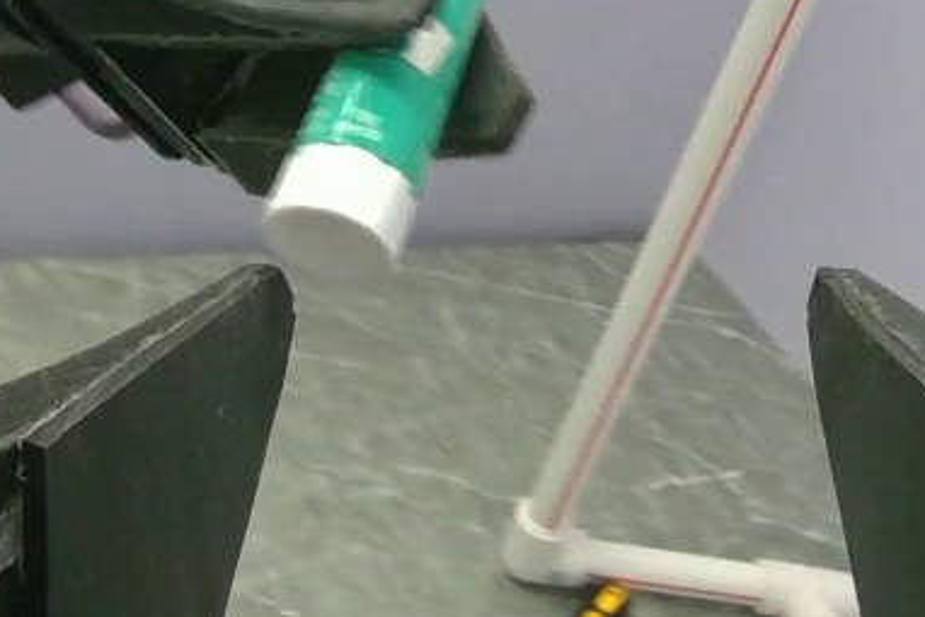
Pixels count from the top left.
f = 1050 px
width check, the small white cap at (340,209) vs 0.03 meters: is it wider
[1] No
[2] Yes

1

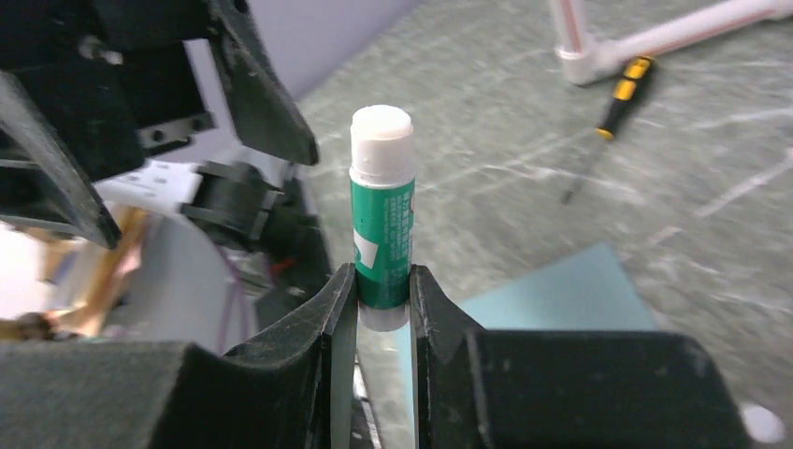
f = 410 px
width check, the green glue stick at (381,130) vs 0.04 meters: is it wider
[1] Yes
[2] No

2

